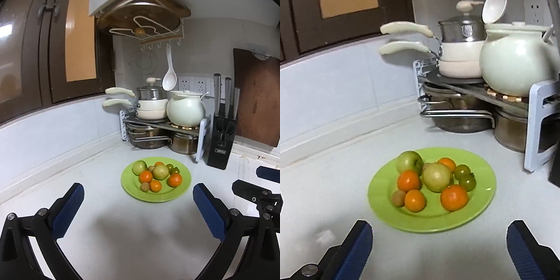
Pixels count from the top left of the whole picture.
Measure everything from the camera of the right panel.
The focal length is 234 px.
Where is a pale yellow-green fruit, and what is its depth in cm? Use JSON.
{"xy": [436, 176], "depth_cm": 37.2}
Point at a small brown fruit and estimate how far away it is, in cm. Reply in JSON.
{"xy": [399, 197], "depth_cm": 36.5}
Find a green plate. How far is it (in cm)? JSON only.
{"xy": [478, 202], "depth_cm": 34.7}
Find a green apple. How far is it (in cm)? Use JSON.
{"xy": [409, 161], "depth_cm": 41.2}
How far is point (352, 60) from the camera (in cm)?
53.5
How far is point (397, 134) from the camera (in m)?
0.605
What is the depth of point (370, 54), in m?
0.551
